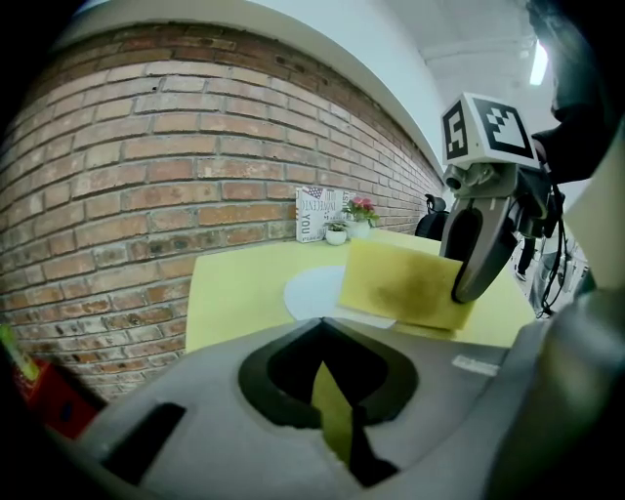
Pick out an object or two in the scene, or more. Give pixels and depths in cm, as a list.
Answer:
- plate (310, 291): 19.7 cm

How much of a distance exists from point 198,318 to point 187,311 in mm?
27

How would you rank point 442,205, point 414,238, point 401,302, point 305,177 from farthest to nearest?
point 442,205
point 414,238
point 305,177
point 401,302

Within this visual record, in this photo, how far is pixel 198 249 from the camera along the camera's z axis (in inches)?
12.33

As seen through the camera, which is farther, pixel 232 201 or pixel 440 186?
pixel 440 186

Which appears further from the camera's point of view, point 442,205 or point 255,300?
point 442,205

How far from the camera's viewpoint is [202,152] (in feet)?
0.862

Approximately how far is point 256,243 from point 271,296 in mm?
254

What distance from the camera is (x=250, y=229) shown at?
0.388m

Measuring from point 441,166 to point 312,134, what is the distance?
1.753m

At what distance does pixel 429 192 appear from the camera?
1.463 meters

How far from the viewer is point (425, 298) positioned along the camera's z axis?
0.400 feet

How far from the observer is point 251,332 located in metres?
0.130

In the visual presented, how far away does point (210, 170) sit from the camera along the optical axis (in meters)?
0.287

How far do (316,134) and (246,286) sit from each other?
0.519m

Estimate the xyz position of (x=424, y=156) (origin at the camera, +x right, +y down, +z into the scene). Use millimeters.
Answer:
(1092, -925, 1142)

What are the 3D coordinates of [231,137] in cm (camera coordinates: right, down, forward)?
(-21.2, -28.3, 29.2)

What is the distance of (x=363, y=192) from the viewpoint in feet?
2.162
